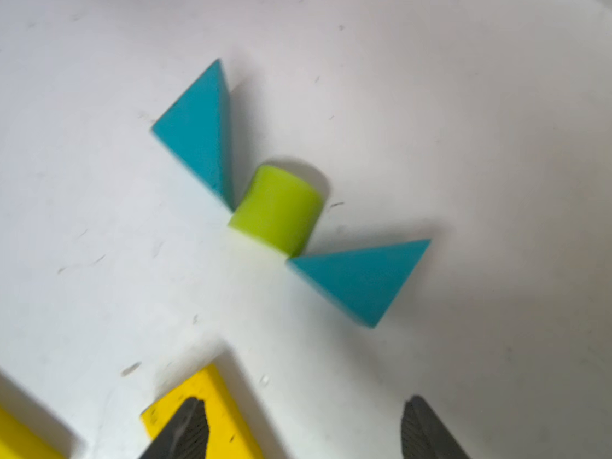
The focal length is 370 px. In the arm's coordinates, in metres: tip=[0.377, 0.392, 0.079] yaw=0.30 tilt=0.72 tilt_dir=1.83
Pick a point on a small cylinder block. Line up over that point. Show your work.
Small cylinder block: at (277, 209)
Where the gripper would land: (300, 376)
Error right in the picture: about -0.011 m
Error up in the picture: about 0.063 m
Picture right, in the arm's axes = (cos(yaw), sin(yaw)) = (cos(0.30), sin(0.30)) = (0.955, 0.296)
Picture up, in the arm's axes = (-sin(yaw), cos(yaw)) = (-0.296, 0.955)
Move = error right * picture right + error up * picture up = -0.011 * (0.955, 0.296) + 0.063 * (-0.296, 0.955) = (-0.029, 0.057) m
New position = tip + move = (0.377, 0.392) + (-0.029, 0.057) = (0.348, 0.449) m
Distance to move = sqrt((-0.029)^2 + 0.057^2) = 0.064 m
Lined up already (within 0.02 m)? 0.064 >= 0.02, so no
